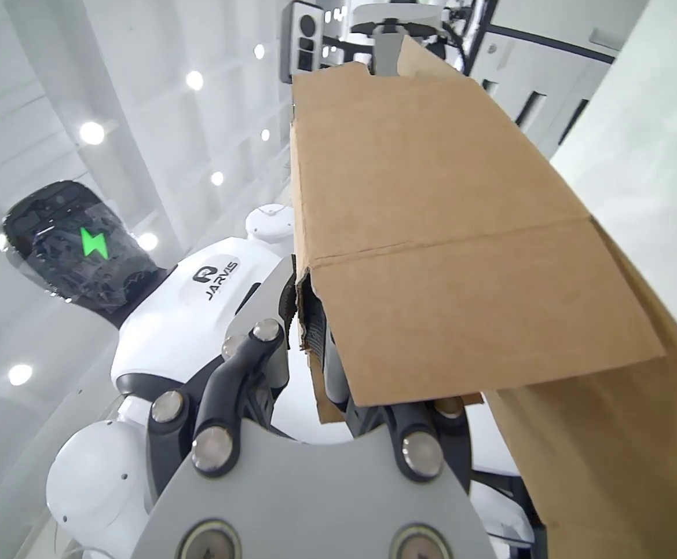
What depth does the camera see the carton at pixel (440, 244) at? Somewhere near 80 mm.
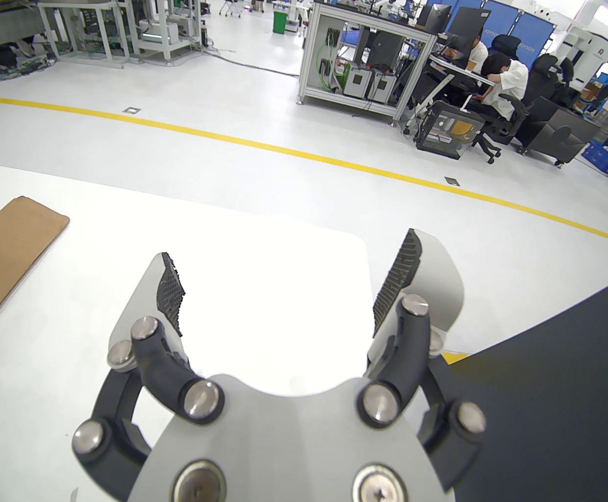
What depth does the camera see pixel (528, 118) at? Somewhere near 2744 mm.
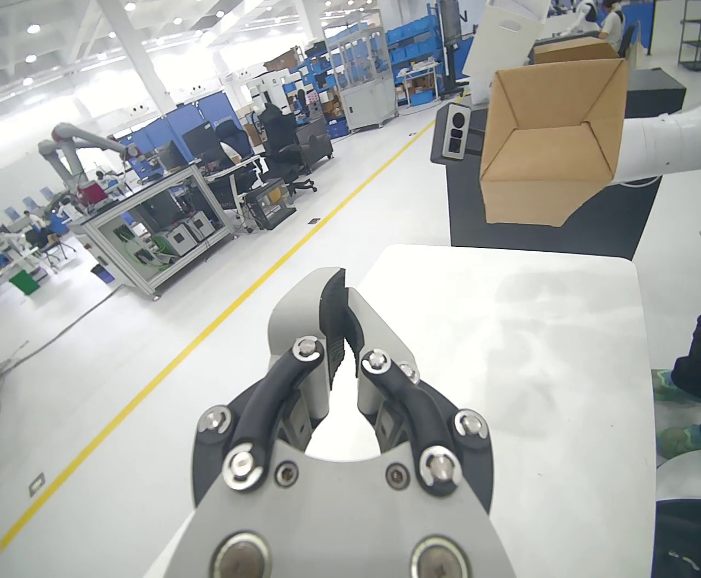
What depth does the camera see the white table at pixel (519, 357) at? Somewhere near 458 mm.
